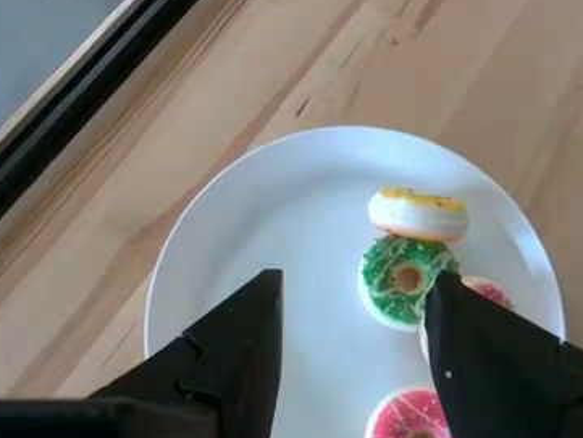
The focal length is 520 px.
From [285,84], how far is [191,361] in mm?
281

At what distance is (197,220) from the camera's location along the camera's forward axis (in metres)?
0.28

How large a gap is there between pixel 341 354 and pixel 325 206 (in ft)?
0.27

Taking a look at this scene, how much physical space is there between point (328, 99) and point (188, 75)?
0.308ft

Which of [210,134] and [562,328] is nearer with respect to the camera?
[562,328]

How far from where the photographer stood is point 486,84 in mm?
312

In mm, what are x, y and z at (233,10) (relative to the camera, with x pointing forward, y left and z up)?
(355, 39, 142)

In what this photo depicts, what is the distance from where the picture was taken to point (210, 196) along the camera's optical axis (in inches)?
11.23

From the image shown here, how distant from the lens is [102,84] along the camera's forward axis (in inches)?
13.26

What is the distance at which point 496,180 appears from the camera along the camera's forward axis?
0.29 m

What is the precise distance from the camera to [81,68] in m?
0.34

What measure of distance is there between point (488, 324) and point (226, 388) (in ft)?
0.14

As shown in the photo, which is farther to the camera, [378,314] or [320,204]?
[320,204]

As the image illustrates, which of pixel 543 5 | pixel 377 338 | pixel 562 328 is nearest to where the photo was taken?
pixel 562 328

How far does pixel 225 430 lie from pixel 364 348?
0.22m

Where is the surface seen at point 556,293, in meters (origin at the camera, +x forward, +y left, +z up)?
(0.243, -0.126, -0.035)

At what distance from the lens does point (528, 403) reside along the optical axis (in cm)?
6.5

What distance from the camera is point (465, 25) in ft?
1.08

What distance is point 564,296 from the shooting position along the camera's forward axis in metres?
0.26

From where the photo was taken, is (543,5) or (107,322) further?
(543,5)

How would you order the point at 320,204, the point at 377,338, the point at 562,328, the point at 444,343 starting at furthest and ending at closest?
the point at 320,204
the point at 377,338
the point at 562,328
the point at 444,343

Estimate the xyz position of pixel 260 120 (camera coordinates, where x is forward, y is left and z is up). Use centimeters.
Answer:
(32.2, 1.9, 6.1)

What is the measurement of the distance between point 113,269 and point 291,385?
0.12m
